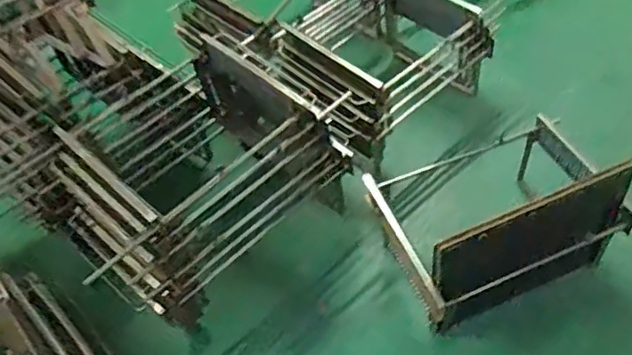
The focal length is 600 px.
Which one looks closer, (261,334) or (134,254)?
(134,254)

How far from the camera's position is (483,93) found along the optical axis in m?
2.142

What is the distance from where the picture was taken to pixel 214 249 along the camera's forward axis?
60.46 inches

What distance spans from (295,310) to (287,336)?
7.9cm

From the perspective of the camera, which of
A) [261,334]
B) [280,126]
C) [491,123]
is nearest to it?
[280,126]

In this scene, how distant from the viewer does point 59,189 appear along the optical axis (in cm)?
168.5

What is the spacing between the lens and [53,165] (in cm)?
161.9

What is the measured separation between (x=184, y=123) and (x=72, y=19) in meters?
0.399

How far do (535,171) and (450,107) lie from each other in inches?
16.69

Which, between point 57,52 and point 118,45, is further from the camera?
point 57,52

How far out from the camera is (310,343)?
65.05 inches

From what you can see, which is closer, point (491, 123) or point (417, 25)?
point (491, 123)

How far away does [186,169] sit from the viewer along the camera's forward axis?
6.414ft

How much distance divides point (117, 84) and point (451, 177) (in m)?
1.045

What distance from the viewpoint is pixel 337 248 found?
1.812 m

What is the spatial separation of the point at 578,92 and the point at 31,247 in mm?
1817

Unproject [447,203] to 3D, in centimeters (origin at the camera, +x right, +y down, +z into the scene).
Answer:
(43.3, 8.5, 194.5)

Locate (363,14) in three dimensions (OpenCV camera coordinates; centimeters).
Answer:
(17.7, -57.9, 221.3)

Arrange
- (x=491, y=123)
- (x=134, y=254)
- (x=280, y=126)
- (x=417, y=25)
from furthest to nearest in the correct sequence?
(x=417, y=25) → (x=491, y=123) → (x=280, y=126) → (x=134, y=254)

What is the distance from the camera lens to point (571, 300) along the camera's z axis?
1628 millimetres

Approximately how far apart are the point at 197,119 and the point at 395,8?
1.006 metres

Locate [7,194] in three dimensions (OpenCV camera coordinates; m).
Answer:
(-0.798, 0.050, 1.663)

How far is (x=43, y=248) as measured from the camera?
173.8 cm
